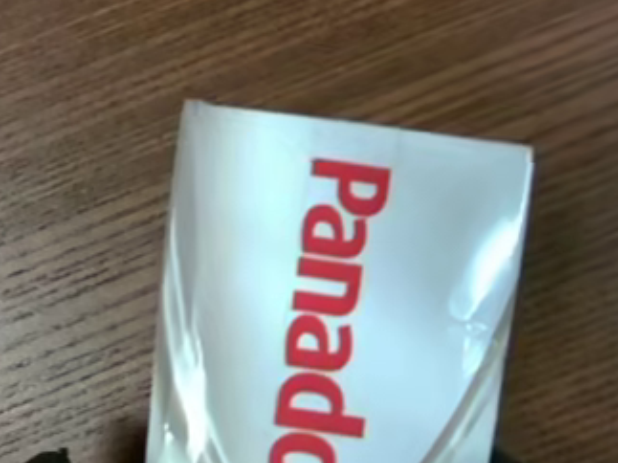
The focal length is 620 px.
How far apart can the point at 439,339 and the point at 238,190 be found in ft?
0.105

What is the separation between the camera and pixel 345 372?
0.079m

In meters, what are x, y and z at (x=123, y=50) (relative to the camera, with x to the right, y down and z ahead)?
(-0.035, -0.033, 0.115)

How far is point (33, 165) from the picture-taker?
0.112 meters

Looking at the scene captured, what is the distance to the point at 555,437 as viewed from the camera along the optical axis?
110mm

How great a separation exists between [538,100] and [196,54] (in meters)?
0.064

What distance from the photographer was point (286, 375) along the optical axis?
79mm

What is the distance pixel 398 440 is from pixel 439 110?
63 millimetres

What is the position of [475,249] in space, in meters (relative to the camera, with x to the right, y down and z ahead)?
(0.021, 0.002, 0.081)

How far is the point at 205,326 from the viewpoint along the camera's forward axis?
0.078 m

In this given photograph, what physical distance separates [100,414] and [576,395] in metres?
0.085

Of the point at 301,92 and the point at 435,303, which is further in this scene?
the point at 301,92

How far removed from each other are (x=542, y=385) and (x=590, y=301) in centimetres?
1.8

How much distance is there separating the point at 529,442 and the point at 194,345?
6.7 cm

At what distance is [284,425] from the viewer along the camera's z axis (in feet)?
0.255

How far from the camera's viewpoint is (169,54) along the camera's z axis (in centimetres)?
11.5

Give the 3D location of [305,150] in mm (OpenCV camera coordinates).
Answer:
(-1, -10, 81)

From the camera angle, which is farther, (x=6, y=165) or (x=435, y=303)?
(x=6, y=165)

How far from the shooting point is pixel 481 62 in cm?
11.8

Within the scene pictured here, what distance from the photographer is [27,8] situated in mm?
115
